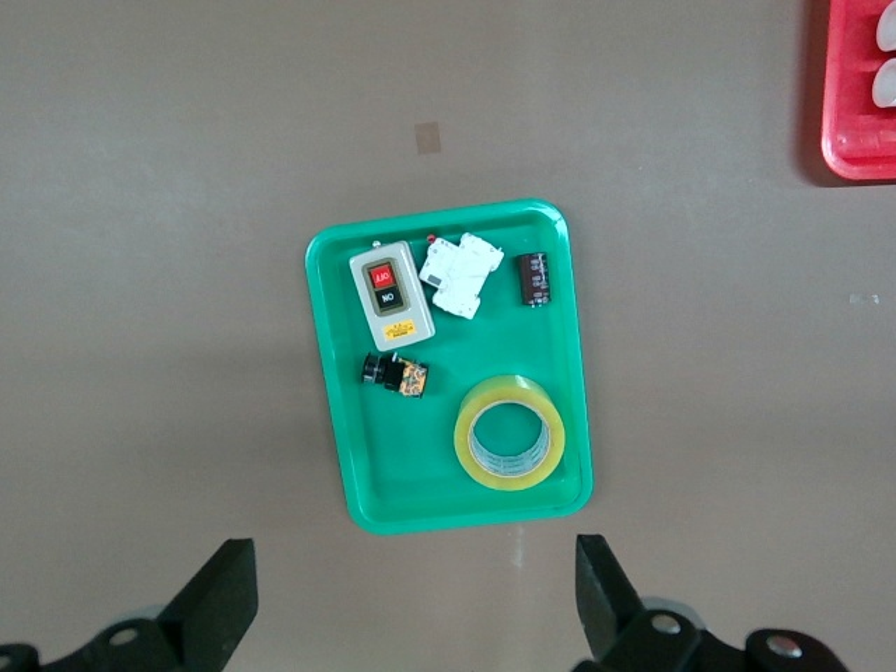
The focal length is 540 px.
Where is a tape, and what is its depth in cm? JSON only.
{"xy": [468, 445], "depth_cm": 54.1}
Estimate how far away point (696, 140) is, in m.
0.535
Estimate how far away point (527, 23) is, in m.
0.522
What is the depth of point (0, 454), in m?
0.617
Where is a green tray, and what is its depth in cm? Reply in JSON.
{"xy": [420, 478], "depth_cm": 60.2}
